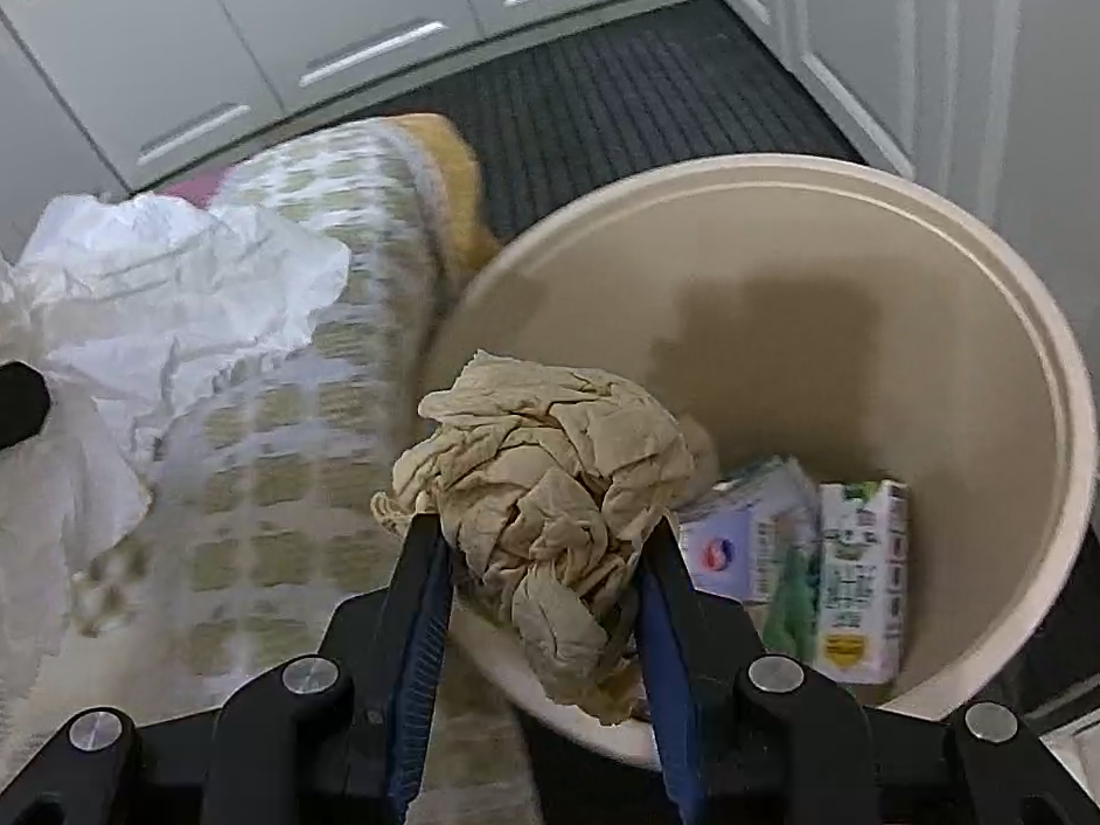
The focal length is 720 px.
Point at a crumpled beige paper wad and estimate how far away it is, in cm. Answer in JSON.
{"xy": [554, 462], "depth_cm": 11.3}
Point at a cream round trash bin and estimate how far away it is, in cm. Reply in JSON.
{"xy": [987, 275], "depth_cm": 26.0}
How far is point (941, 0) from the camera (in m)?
0.541
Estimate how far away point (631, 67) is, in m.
1.266
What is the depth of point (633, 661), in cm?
10.6
